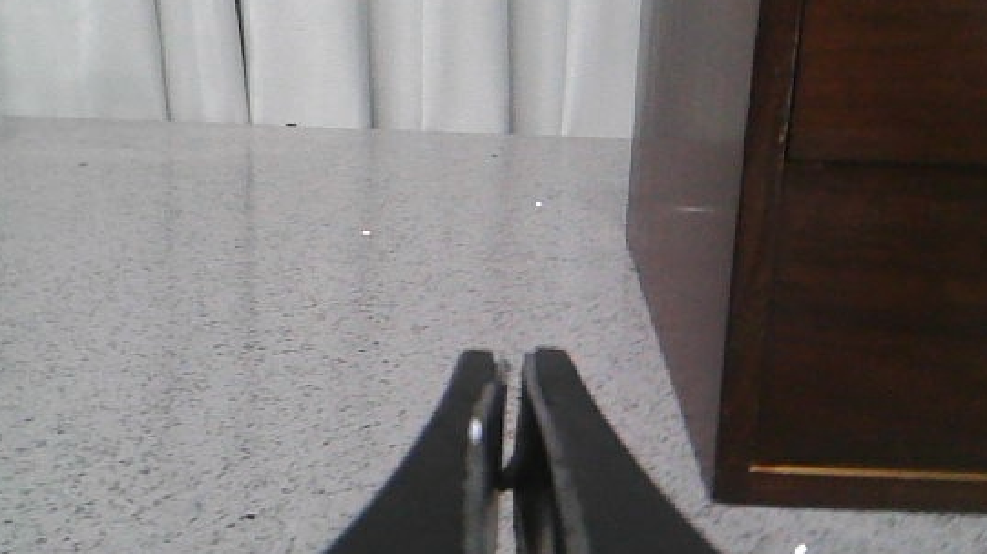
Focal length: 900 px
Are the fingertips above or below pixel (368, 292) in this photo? below
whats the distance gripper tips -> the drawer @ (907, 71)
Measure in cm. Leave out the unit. 19.3
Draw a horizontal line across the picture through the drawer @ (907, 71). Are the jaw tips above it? no
